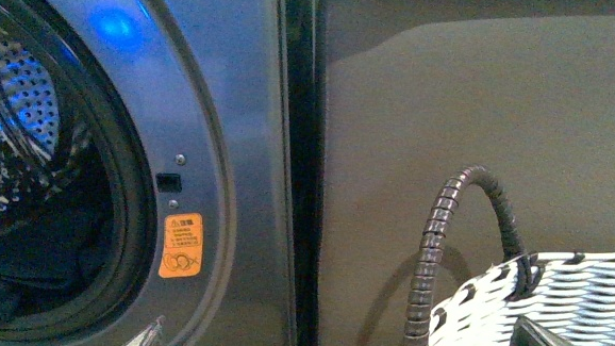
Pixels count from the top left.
A string stretched from the dark handle at (x=416, y=329) to the yellow sticker at (x=182, y=247) would measure 21 centimetres.
Edge to edge, the yellow sticker spans 3 centimetres.
The distance between the lens and the yellow sticker is 35 centimetres.
Seen from the camera, the dark handle lies at a depth of 20 centimetres.
